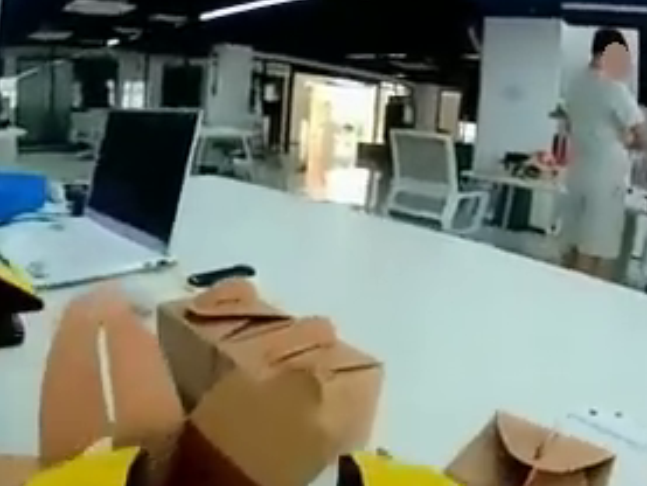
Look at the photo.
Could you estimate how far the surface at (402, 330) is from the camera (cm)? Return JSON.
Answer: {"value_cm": 64.1}
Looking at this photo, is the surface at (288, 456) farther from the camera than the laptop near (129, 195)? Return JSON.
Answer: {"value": false}
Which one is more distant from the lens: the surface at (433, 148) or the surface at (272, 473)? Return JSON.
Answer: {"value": "surface at (433, 148)"}
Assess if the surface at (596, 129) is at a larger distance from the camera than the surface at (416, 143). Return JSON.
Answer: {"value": false}
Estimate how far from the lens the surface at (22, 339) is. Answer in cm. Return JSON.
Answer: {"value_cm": 46.6}
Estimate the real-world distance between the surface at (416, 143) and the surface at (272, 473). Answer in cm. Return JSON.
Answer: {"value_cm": 279.2}
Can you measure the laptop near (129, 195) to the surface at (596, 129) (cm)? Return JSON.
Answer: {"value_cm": 229.0}
